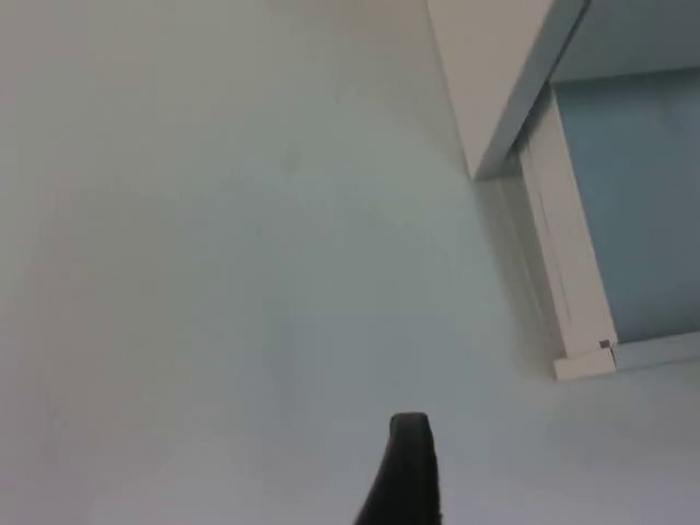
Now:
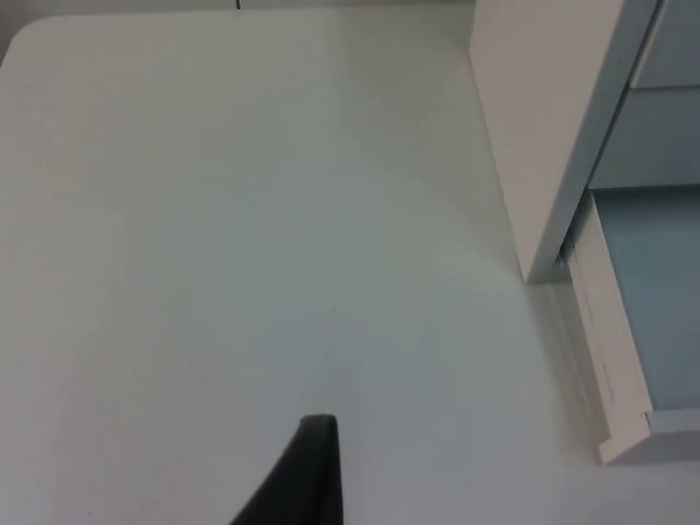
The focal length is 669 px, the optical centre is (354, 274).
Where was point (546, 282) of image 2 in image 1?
[495, 178]
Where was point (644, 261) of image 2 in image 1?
[604, 152]
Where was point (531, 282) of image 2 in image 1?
[478, 179]
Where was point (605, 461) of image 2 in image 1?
[560, 377]
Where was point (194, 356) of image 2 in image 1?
[99, 298]
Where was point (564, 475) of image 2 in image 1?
[519, 397]
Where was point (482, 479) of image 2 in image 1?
[434, 410]
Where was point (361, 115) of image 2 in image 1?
out of view
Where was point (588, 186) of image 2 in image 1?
[550, 79]
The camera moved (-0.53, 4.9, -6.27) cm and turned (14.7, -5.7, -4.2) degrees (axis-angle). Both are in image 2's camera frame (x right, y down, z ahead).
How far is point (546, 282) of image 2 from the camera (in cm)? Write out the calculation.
Same point in image 1: (495, 178)
Lens distortion: small
Without the rotation = (495, 178) rotated by (-14.7, 5.7, 4.2) degrees = (567, 364)
Disparity in y = 364 - 282 = 82 px
Pixels from centre = 364 - 274 = 90 px
Depth = (focal length * move down - pixels from centre * move ahead) / disparity = (669 * 4.9 - 90 * (-6.27)) / 82 = (3278.1 - (-564.3)) / 82 = 3842.4 / 82 = 46.9 cm
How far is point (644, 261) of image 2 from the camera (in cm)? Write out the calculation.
Same point in image 1: (604, 152)
Lens distortion: small
Without the rotation = (604, 152) rotated by (-14.7, 5.7, 4.2) degrees = (682, 345)
Disparity in y = 345 - 261 = 84 px
Pixels from centre = 345 - 274 = 71 px
Depth = (focal length * move down - pixels from centre * move ahead) / disparity = (669 * 4.9 - 71 * (-6.27)) / 84 = (3278.1 - (-445.17)) / 84 = 3723.27 / 84 = 44.3 cm
